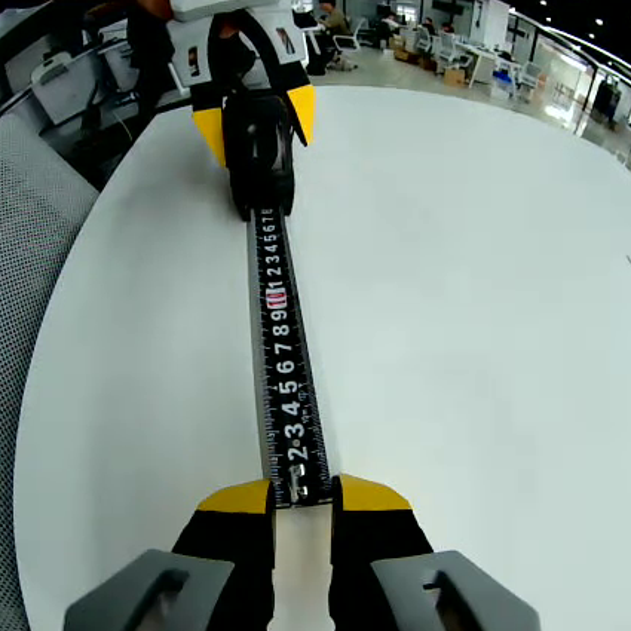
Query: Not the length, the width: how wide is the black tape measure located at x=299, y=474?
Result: Looks like 2.4 cm.
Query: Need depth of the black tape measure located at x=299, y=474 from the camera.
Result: 11.4 cm.
